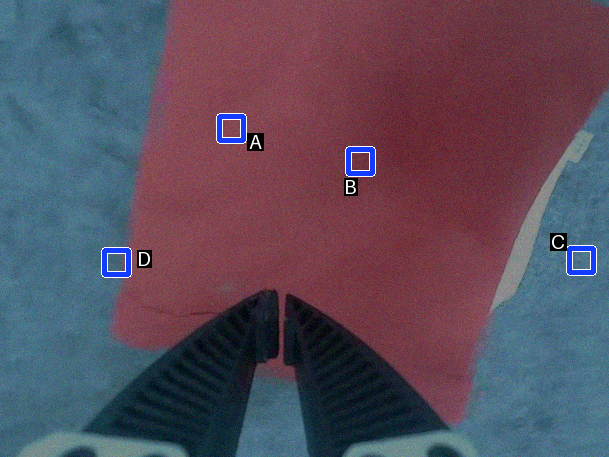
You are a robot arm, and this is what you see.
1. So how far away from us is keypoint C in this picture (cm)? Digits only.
25.8
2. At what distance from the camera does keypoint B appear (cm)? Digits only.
17.4
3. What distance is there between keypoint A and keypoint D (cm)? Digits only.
11.8
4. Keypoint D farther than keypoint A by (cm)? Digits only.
7.6
